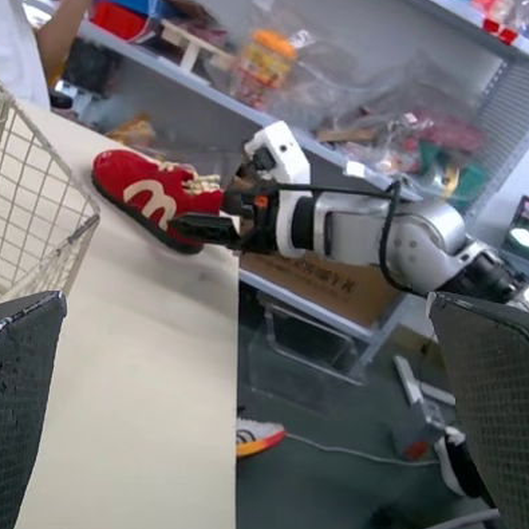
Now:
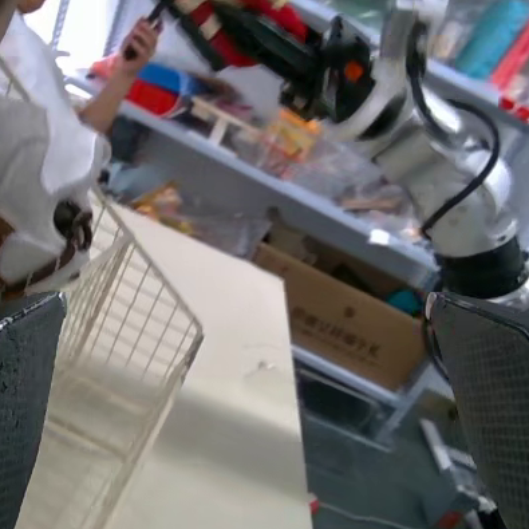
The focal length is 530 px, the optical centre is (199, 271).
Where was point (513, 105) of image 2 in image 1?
[497, 27]
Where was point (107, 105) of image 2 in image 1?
[65, 23]
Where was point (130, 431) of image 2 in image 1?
hidden
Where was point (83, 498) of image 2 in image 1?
out of view
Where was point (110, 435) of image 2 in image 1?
hidden
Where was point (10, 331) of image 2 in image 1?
on the gripper
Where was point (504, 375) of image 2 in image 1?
on the gripper
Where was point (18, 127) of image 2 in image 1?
out of view
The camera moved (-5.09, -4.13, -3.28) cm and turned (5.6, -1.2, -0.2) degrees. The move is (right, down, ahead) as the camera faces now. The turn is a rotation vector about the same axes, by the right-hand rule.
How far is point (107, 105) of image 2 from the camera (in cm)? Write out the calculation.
Same point in image 1: (65, 23)
Lens distortion: small
Corrected for the turn = (65, 23) rotated by (-5.6, 1.2, 0.2) degrees = (82, 84)
Disparity in x = 82 - 107 = -25 px
Pixels from centre = 82 - 199 = -117 px
Depth = (focal length * move right - pixels from centre * move ahead) / disparity = (530 * (-5.09) - (-117) * (-3.28)) / (-25) = (-2697.7 - 383.76) / (-25) = -3081.46 / (-25) = 123.3 cm
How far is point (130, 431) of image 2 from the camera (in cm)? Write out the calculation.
Same point in image 1: hidden, so can't triangulate
Depth ≈ 38.4 cm
